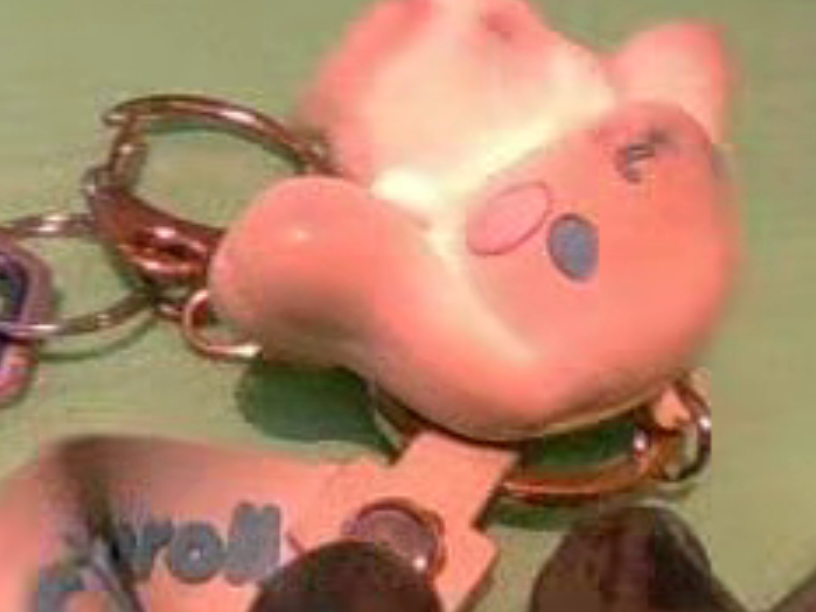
<question>I'm curious how wide the pink charm seen at (520, 257) is. A rough figure will do.</question>
<answer>41 millimeters</answer>
<question>Along the viewing direction, how far away is the pink charm seen at (520, 257)? A rough figure will do.</question>
<answer>116 millimeters</answer>
